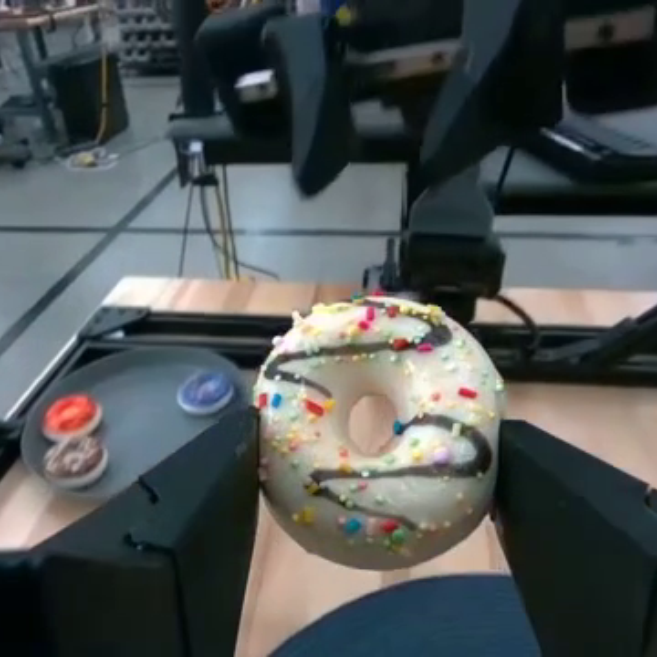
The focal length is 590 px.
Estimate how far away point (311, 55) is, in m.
0.224
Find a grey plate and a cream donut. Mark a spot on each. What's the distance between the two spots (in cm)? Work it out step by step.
Grey plate: pixel (135, 376), depth ≈ 58.2 cm
Cream donut: pixel (380, 510), depth ≈ 9.2 cm
Offset in the image plane ≈ 19.6 cm
Depth offset = 58.2 - 9.2 = 49.0 cm
Total distance = √(offset in the image plane² + depth offset²) = √(19.6² + 49.0²) = 52.8 cm
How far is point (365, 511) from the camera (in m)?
0.092
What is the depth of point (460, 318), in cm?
55.0
